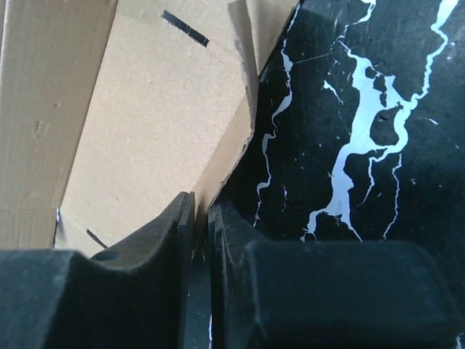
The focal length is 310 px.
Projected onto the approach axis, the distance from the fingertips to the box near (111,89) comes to 74 mm.
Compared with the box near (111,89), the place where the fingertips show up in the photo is lower.
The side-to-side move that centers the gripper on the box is 56 mm left.
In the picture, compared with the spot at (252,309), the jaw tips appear higher.
